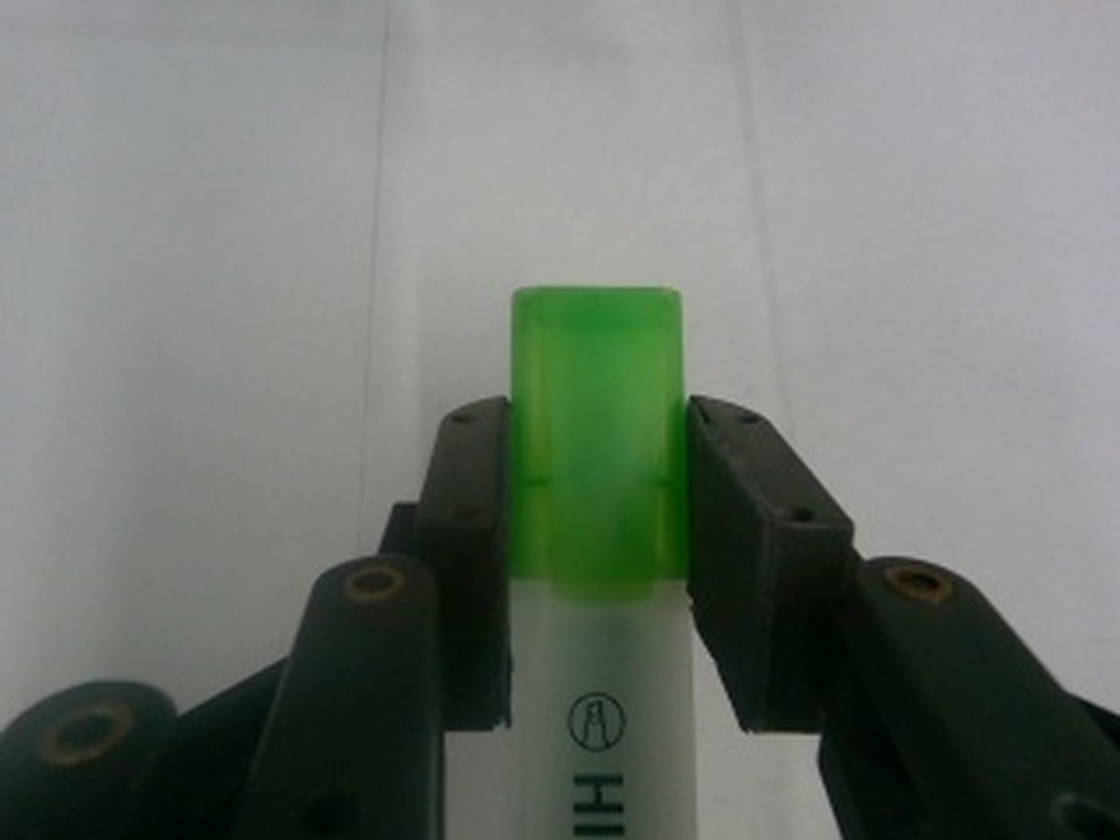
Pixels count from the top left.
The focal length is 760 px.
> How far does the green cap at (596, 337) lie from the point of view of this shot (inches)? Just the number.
3.7
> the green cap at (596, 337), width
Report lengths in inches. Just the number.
0.8
